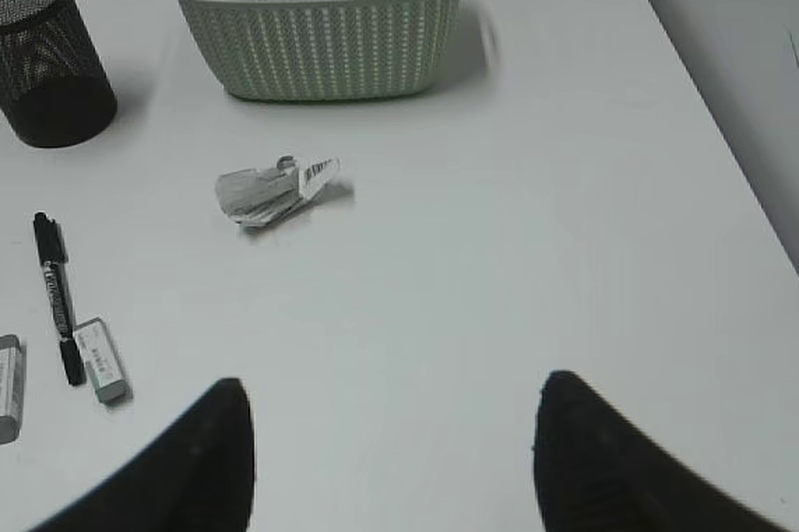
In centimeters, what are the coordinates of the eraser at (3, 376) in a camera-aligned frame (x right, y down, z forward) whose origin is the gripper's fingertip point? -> (-20.8, 2.0, 24.0)
